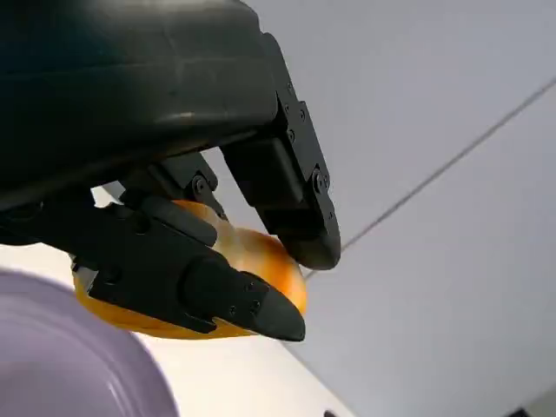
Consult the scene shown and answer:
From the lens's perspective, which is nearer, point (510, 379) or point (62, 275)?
point (62, 275)

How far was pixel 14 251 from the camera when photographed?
0.839ft

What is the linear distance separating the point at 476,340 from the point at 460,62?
0.335 meters

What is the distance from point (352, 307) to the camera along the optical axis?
438 mm

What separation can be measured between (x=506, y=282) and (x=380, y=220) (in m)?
0.167

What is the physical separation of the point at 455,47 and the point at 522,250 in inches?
9.72

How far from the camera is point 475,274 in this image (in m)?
0.410

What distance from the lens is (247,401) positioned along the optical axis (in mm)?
340

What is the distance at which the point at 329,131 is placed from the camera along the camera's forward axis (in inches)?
15.92

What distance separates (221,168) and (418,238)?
0.840ft

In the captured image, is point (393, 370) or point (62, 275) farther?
point (393, 370)

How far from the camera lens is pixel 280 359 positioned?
0.455 m

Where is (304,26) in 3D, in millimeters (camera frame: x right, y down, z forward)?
(25, -209, 387)

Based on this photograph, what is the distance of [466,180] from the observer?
0.394 meters

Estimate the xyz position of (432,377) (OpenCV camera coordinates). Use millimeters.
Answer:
(194, 219, 440)

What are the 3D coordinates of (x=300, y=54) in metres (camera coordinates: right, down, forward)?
(0.020, -0.180, 0.393)

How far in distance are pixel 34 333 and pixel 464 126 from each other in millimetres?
440

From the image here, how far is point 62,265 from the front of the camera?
0.283 m

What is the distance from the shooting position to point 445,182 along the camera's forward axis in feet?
1.306

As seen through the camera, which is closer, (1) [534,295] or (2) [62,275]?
(2) [62,275]

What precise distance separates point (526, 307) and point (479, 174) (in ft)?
0.574
